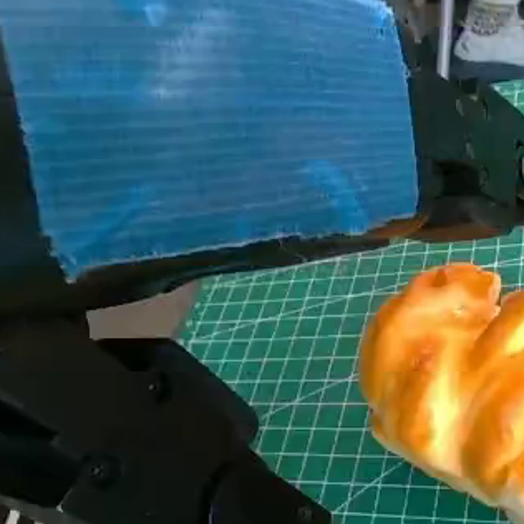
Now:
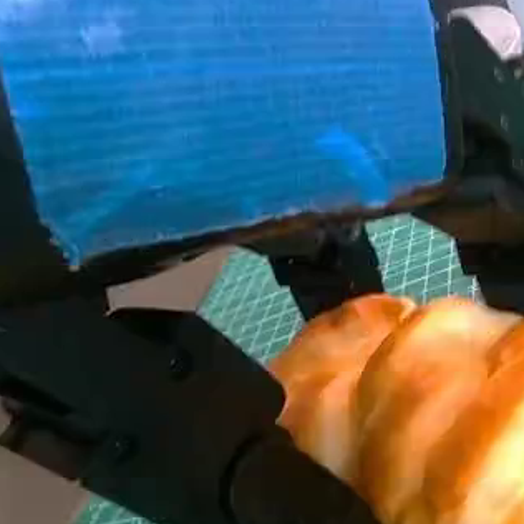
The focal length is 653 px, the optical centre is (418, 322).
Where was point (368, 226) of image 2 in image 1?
hidden
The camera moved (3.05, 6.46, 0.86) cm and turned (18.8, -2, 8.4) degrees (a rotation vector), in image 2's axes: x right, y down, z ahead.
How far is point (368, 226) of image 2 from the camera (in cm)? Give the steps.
Same point in image 1: hidden, so can't triangulate
Depth by eye ≈ 32.1 cm
